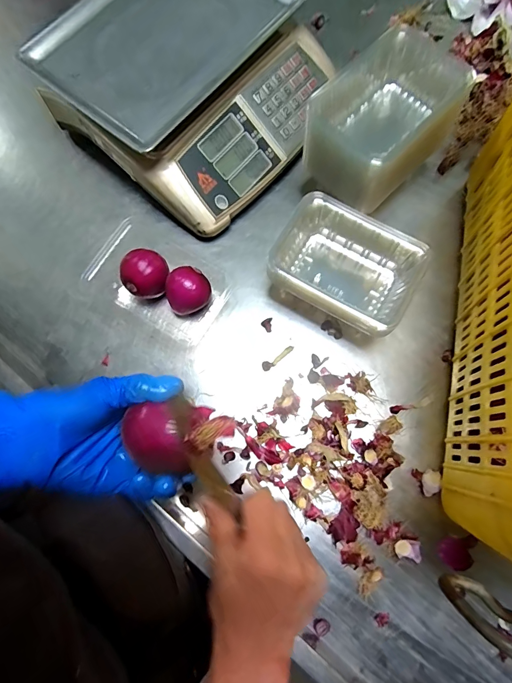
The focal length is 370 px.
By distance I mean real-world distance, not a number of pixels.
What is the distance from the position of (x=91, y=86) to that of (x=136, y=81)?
0.209 ft

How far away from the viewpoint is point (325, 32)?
0.718 metres

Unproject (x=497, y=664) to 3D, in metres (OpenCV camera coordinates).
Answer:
(0.288, 0.385, 0.409)

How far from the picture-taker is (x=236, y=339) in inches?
20.75

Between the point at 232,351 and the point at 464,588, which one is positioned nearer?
the point at 464,588

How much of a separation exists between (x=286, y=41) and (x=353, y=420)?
1.901ft

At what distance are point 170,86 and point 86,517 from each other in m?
0.549

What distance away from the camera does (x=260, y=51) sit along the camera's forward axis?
56.1 cm

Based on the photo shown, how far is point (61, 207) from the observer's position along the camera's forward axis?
23.44 inches

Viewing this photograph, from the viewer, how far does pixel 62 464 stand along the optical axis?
249 millimetres

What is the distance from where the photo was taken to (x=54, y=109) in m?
0.585

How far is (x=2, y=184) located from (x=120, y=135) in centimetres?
26.6

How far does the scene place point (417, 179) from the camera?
0.614 m

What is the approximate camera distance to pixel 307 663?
1.259ft

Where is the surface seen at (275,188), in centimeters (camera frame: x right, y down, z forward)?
(3.2, -24.5, 60.8)

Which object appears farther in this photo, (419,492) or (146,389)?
(419,492)

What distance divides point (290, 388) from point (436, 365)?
21.2 centimetres

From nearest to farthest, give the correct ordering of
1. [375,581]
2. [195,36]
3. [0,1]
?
[375,581] → [195,36] → [0,1]

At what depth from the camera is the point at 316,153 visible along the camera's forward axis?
21.08 inches

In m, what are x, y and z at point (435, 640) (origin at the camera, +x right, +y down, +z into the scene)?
(0.216, 0.359, 0.416)

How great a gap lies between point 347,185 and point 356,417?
33.0 centimetres

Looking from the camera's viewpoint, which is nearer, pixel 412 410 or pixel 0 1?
pixel 412 410

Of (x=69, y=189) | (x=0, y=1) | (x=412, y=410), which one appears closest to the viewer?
(x=412, y=410)
